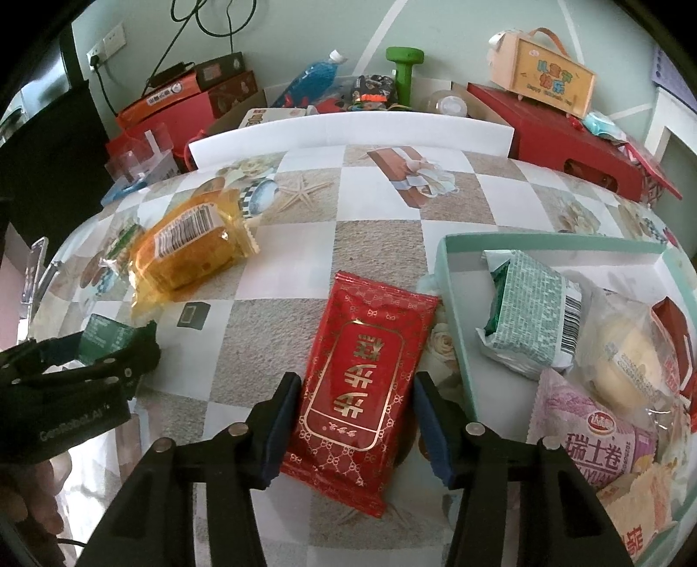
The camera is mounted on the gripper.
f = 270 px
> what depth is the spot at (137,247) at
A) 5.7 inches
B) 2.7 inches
A
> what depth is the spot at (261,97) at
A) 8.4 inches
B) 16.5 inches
B
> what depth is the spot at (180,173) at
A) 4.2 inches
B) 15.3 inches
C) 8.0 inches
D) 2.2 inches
B
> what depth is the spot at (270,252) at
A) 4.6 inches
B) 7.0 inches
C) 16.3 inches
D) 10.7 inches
B
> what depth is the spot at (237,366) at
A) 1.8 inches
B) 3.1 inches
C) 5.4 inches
C
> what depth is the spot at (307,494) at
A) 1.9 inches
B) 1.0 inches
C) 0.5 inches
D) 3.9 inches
D
